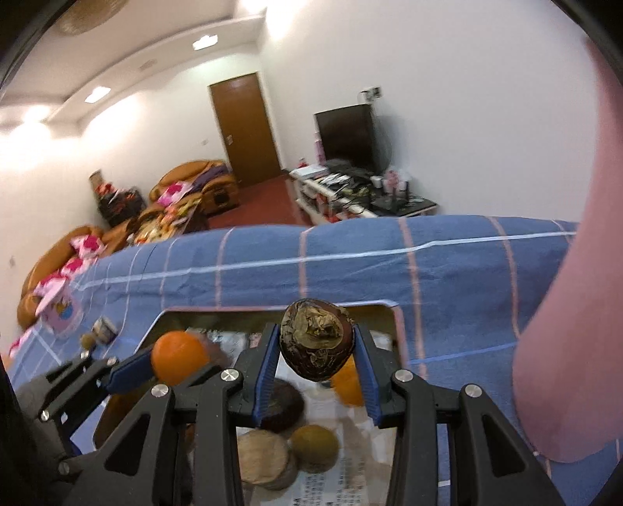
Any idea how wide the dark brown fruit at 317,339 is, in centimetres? 3.6 cm or so.
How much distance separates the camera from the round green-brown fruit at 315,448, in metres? It's 0.100 m away.
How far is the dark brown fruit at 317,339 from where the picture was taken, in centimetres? Roughly 10.5 cm.
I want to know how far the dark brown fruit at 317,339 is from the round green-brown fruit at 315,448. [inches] Roughly 2.5 in.
